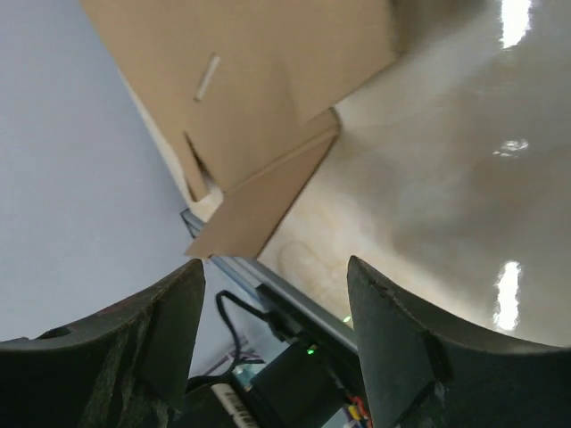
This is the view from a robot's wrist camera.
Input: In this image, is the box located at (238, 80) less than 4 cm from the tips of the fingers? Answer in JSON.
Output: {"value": false}
